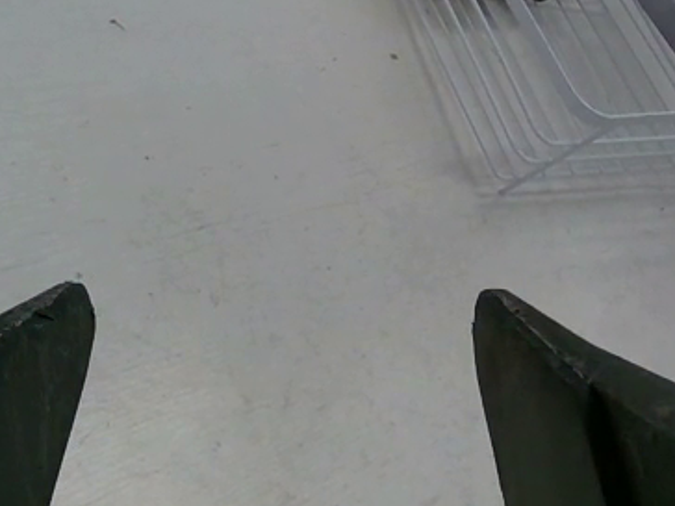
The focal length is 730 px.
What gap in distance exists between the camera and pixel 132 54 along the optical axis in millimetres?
417

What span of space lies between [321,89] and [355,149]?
0.155 ft

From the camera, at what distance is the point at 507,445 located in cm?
12.7

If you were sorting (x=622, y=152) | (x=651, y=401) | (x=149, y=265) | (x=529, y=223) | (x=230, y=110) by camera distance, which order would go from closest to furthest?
(x=651, y=401) < (x=149, y=265) < (x=230, y=110) < (x=529, y=223) < (x=622, y=152)

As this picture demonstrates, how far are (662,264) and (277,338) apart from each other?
0.353 meters

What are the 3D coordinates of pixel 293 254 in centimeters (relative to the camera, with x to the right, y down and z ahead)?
(-2.5, 0.1, 41.3)

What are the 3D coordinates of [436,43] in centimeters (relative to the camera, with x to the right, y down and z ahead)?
(7.7, -16.4, 56.6)

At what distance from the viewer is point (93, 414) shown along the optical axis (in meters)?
0.322

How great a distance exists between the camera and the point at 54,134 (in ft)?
1.216

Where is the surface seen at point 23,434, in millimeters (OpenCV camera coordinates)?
(-51, 29, 116)

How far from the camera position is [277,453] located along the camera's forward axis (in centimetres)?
35.8

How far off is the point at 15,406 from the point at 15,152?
0.277 meters

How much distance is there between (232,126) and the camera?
0.431 m

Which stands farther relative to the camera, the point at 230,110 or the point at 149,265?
the point at 230,110

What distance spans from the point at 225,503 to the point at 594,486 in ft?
0.896

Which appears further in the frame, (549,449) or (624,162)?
(624,162)

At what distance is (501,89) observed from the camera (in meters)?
0.580

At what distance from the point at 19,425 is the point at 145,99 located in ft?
1.055

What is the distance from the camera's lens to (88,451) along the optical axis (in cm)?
31.4

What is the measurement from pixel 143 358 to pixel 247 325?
0.058 meters

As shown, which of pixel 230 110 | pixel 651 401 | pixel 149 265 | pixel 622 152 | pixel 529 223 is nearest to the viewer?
pixel 651 401

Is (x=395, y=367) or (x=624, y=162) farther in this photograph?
(x=624, y=162)

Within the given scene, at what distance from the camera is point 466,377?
43.7 cm
